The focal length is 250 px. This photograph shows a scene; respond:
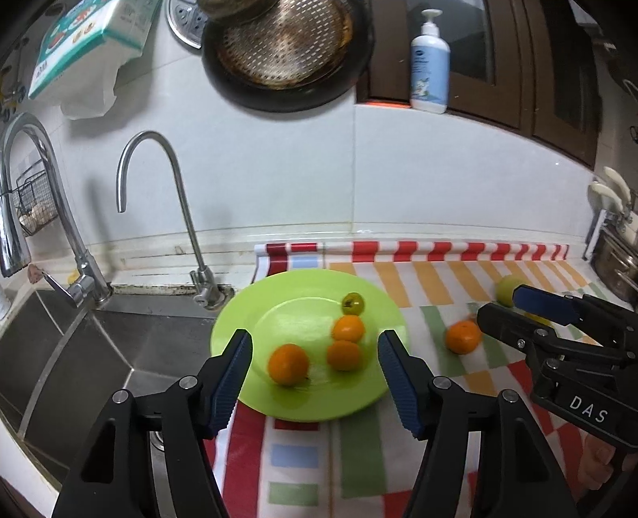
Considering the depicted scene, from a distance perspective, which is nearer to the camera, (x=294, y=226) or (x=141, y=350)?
(x=141, y=350)

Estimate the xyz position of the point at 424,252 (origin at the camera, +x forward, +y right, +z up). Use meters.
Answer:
(0.397, 0.179, 0.012)

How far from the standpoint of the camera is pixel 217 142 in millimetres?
319

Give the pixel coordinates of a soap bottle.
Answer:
(429, 64)

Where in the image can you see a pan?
(285,48)

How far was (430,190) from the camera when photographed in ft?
1.197

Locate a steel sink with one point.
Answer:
(73,352)

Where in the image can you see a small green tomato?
(353,302)

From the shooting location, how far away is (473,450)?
14.6 cm

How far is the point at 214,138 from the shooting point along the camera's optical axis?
1.031 feet

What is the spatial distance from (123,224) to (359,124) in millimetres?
464

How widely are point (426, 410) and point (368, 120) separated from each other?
34.7 cm

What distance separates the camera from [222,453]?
6.23 inches

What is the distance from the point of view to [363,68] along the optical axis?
0.845 feet

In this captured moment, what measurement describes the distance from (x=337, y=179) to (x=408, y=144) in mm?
123

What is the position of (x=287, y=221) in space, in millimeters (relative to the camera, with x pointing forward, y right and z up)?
(395, -50, 60)

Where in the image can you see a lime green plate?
(236, 324)

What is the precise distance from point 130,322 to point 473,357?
0.503 metres

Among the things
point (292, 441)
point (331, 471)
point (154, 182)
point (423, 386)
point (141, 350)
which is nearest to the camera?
point (423, 386)

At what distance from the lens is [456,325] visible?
24.8 cm

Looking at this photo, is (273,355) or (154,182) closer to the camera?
(273,355)

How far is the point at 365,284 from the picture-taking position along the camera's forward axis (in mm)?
331
